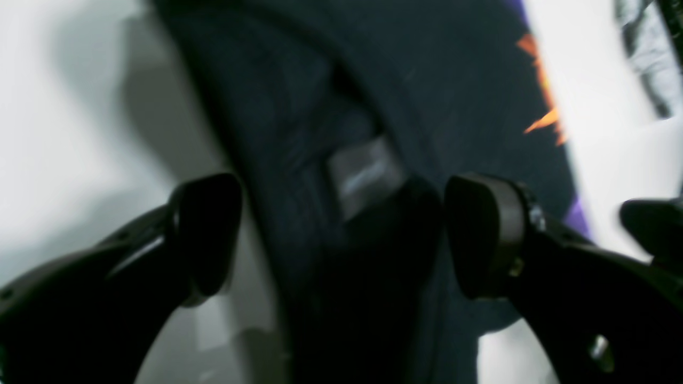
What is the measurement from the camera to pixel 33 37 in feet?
0.294

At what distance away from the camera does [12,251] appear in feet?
0.263

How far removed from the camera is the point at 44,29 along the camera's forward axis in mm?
90
